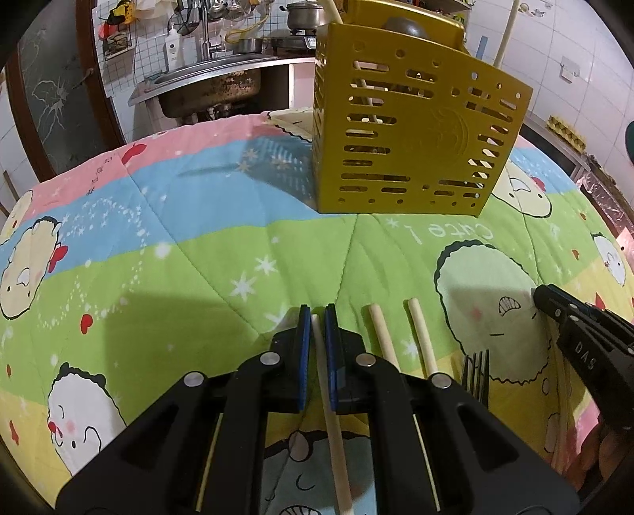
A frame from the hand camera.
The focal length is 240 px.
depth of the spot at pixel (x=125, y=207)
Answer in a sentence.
The spot at pixel (x=125, y=207) appears at a camera distance of 0.170 metres.

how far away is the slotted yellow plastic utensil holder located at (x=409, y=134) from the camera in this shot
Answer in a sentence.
Measured from the camera, the slotted yellow plastic utensil holder located at (x=409, y=134) is 0.132 metres away.

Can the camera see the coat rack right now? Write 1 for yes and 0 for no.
0

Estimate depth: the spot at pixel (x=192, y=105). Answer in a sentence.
Looking through the camera, the spot at pixel (x=192, y=105) is about 0.738 metres away.

